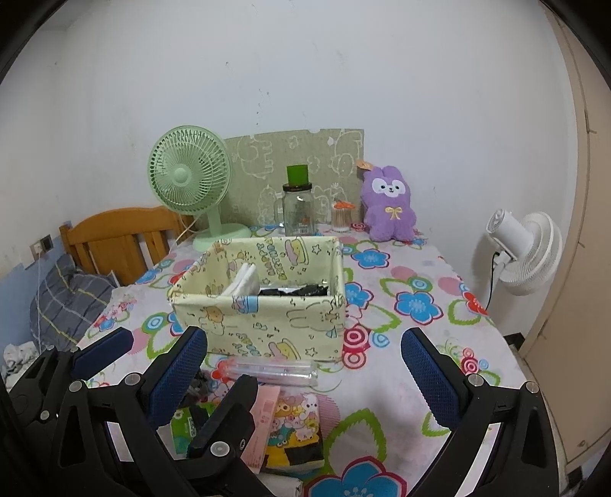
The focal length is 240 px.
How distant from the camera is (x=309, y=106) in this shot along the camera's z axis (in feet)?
1.83

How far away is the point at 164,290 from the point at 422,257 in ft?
1.83

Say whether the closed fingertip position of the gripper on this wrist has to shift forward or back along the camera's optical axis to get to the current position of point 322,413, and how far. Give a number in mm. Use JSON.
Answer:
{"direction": "forward", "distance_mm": 73}

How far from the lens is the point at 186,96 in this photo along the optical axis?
0.54 m

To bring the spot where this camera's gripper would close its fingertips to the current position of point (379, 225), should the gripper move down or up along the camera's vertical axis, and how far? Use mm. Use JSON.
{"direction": "up", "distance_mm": 126}

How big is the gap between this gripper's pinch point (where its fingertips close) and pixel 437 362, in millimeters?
74

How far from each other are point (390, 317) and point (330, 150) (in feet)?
1.63

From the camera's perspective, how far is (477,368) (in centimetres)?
21.2

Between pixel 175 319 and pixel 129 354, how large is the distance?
0.10 m

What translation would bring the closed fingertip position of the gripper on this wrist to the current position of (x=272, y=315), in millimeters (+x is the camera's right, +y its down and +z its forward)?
(-33, 17, 101)

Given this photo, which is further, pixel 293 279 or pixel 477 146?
pixel 477 146

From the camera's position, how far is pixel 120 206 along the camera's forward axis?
0.72 meters

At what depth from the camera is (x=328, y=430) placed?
18.4 centimetres

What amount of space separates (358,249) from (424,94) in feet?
1.70

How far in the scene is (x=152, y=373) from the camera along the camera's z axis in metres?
0.07

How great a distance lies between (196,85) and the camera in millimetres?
524

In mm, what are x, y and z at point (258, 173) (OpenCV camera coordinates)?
(-135, -264, 661)

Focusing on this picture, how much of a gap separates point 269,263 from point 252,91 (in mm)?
533

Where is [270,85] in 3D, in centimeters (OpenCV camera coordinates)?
(-9.6, -50.3, 53.1)

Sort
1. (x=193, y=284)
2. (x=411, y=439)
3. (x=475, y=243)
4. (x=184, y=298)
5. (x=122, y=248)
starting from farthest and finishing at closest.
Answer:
(x=122, y=248) → (x=475, y=243) → (x=193, y=284) → (x=184, y=298) → (x=411, y=439)

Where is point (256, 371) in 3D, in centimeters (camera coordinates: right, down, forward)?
(-5.1, 11.6, 22.8)

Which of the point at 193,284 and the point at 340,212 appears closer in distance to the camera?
the point at 193,284

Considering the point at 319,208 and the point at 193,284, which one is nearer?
the point at 193,284

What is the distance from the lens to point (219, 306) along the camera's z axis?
0.23 meters

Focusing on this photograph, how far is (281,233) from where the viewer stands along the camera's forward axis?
26.01 inches

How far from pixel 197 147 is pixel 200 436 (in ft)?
1.67

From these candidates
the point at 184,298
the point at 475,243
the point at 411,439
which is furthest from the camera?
the point at 475,243
